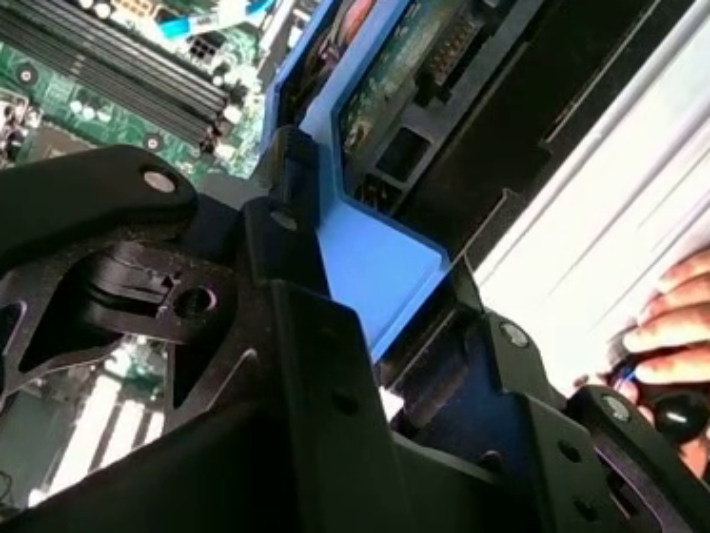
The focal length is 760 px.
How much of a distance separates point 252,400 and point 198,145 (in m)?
0.333

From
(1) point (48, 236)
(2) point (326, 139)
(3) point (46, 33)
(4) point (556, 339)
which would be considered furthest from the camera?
(4) point (556, 339)

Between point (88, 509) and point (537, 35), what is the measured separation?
10.3 centimetres

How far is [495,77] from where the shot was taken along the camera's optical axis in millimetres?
133

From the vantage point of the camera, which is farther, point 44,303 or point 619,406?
point 619,406

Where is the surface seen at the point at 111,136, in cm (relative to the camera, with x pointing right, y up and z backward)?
(-13.5, 7.2, -40.8)

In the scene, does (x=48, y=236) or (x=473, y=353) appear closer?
(x=48, y=236)

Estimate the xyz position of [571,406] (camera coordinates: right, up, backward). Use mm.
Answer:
(36, -23, -126)

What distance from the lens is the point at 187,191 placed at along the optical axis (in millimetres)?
109

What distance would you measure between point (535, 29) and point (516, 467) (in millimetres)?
73

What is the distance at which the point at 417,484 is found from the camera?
0.287 ft

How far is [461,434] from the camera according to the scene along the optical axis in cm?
11.7

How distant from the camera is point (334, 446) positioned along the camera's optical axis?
0.253 feet

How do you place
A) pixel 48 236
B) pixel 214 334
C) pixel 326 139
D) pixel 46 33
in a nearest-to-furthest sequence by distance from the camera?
pixel 48 236
pixel 214 334
pixel 326 139
pixel 46 33

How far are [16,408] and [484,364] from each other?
378 mm

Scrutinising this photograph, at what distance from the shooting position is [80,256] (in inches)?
3.66

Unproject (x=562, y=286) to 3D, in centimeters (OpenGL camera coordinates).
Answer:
(12.9, -1.2, -48.0)

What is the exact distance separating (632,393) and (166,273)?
423mm

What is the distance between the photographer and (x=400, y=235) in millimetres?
132

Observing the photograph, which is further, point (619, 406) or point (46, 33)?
point (46, 33)

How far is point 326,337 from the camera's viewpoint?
9.2 centimetres

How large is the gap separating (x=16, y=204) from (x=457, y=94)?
7.9 cm

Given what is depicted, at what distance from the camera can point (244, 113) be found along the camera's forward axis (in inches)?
15.65
